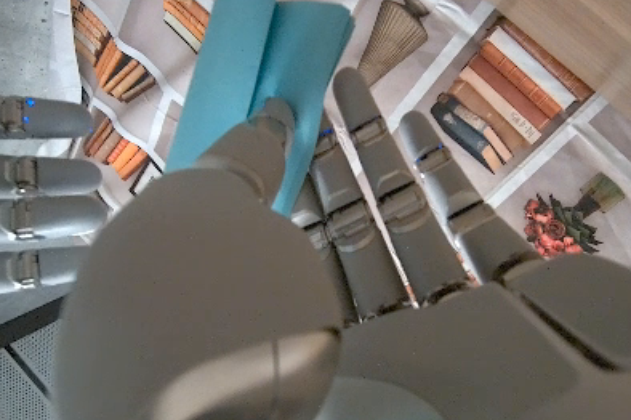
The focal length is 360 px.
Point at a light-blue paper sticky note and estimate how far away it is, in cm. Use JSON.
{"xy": [274, 44], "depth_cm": 13.3}
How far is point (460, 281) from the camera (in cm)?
10.4
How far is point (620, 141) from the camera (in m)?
0.422
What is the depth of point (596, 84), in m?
0.393
